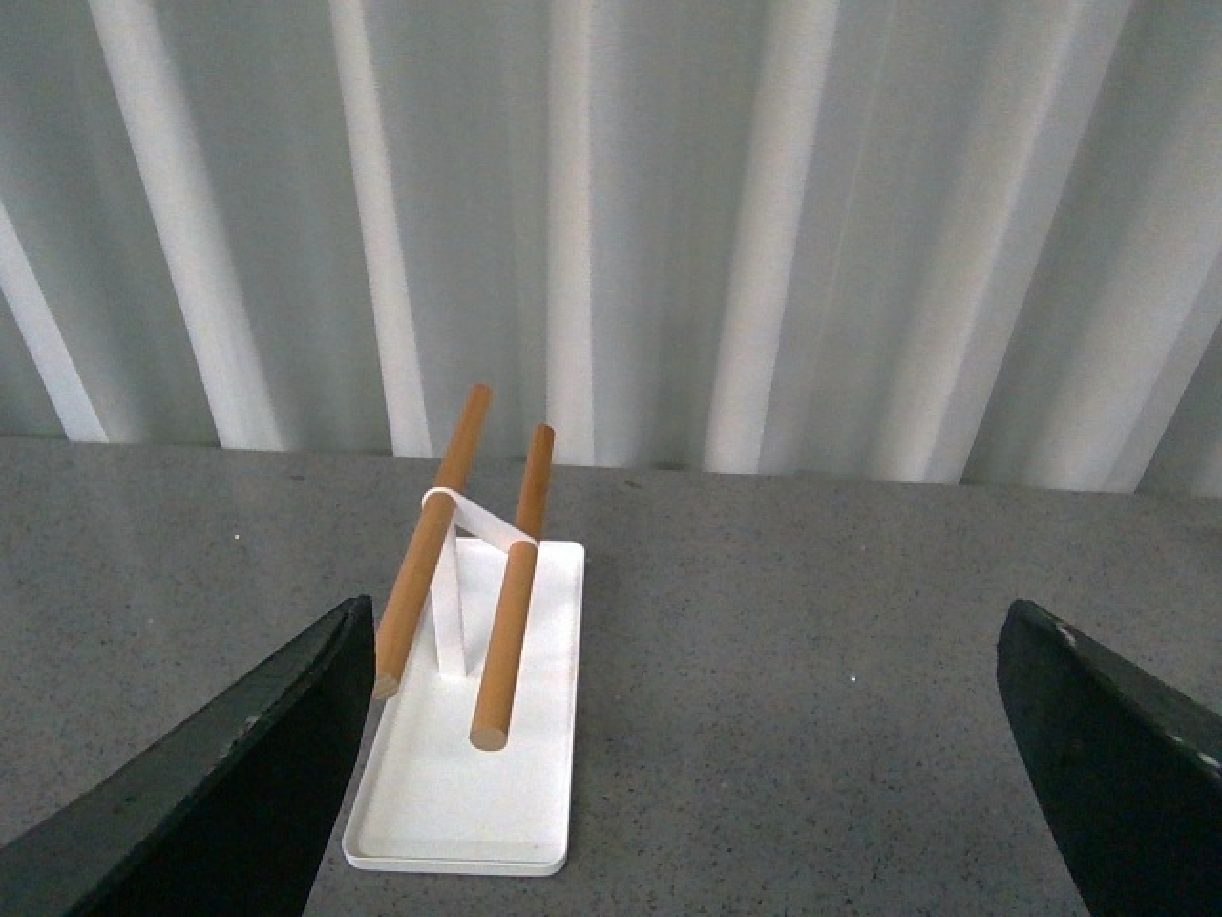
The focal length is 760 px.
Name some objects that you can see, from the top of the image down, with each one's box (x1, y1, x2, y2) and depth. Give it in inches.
1. brown wooden rod: [372, 384, 491, 699]; 11.8 in
2. brown wooden rod: [470, 424, 554, 751]; 12.3 in
3. white tray with stand: [342, 491, 584, 877]; 15.4 in

